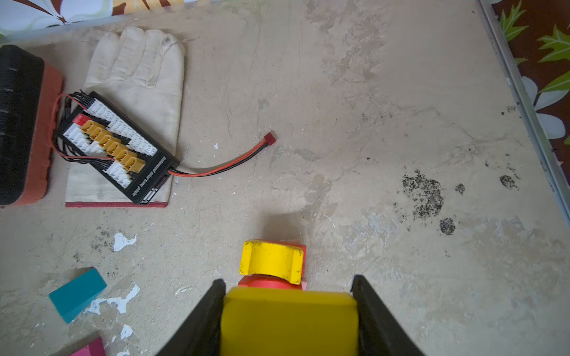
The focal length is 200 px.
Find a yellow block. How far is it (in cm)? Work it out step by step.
Pixel: (270, 258)
Endpoints: (241, 255), (302, 266)
Size in the image = √((302 − 241)² + (266 − 255)²) = 62 px
Physical size ≈ 5.8 cm
Distance from the camera = focal length × physical size ÷ size in the image = 200 × 5.8 ÷ 62 = 18.7 cm
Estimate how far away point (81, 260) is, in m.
0.254
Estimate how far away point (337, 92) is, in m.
0.283
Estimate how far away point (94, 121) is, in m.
0.248
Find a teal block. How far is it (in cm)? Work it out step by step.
Pixel: (72, 298)
Endpoints: (71, 281), (87, 305)
Size in the image = √((87 − 71)² + (305 − 281)²) = 29 px
Physical size ≈ 3.3 cm
Distance from the camera = focal length × physical size ÷ size in the image = 200 × 3.3 ÷ 29 = 22.8 cm
